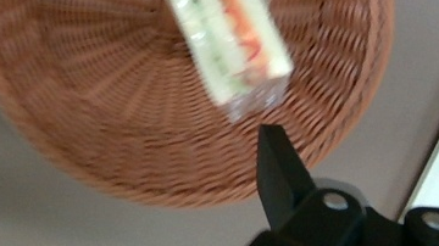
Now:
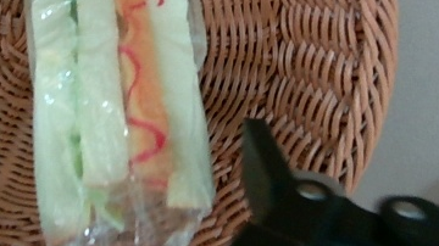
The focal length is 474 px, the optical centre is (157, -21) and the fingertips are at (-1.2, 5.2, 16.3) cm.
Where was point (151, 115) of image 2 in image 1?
[250, 38]
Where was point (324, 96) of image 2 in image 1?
[354, 9]
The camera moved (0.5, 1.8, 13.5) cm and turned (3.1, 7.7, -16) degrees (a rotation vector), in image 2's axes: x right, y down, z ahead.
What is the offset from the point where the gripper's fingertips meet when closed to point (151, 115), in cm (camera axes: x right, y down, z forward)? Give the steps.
Same point in image 1: (250, 38)
Lens distortion: small
With the camera's turn undone = (250, 38) rotated by (-3.1, -7.7, 16) degrees = (163, 77)
Parallax in y = 77 - 115 = -38 px
Pixels from centre = 77 - (-21) = 98 px
Depth = (focal length * move down - pixels from centre * move ahead) / parallax = (474 * 1.8 - 98 * 13.5) / (-38) = (853.2 - 1323) / (-38) = -469.8 / (-38) = 12.4 cm
Right of the camera = (x - centre x) * depth / focal length = (151 - 157) * 12.4 / 474 = -0.2 cm
Down from the camera = (y - centre y) * depth / focal length = (115 - (-21)) * 12.4 / 474 = 3.6 cm
From the fingertips = (right, down, depth) - fingertips = (-0.2, 3.6, 12.4) - (-1.2, 5.2, 16.3) = (1.0, -1.6, -3.9) cm
Between the fingers? no
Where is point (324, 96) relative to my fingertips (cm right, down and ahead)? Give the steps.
Same point in image 1: (354, 9)
Lens distortion: small
With the camera's turn undone = (354, 9) rotated by (-3.1, -7.7, 16) degrees = (266, 75)
Parallax in x = 266 - 324 = -58 px
Pixels from centre = 266 - 157 = 109 px
Depth = (focal length * move right - pixels from centre * move ahead) / parallax = (474 * 0.5 - 109 * 13.5) / (-58) = (237 - 1471.5) / (-58) = -1234.5 / (-58) = 21.3 cm
Right of the camera = (x - centre x) * depth / focal length = (324 - 157) * 21.3 / 474 = 7.5 cm
Down from the camera = (y - centre y) * depth / focal length = (96 - (-21)) * 21.3 / 474 = 5.3 cm
From the fingertips = (right, down, depth) - fingertips = (7.5, 5.3, 21.3) - (-1.2, 5.2, 16.3) = (8.7, 0.1, 5.0) cm
Between the fingers? no
